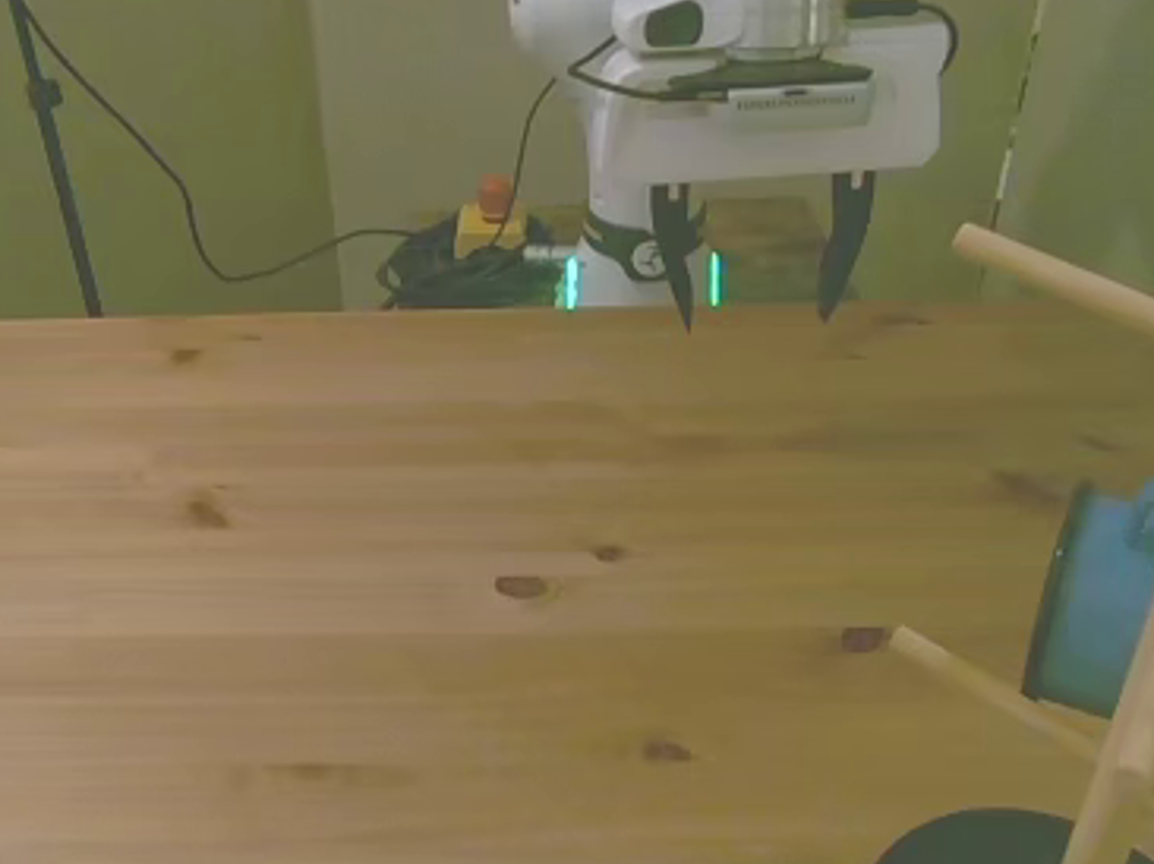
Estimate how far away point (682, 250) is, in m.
0.75
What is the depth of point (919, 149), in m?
0.72
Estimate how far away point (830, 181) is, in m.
0.74
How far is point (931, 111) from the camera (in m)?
0.71
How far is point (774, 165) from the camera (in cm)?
72.4
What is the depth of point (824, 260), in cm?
76.8
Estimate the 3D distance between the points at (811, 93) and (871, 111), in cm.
3.6
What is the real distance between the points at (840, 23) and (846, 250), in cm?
14.0
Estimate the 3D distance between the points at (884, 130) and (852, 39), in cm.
5.5
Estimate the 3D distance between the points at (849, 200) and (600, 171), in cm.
15.0
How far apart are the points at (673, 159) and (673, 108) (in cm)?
2.9
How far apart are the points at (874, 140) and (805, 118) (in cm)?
4.3
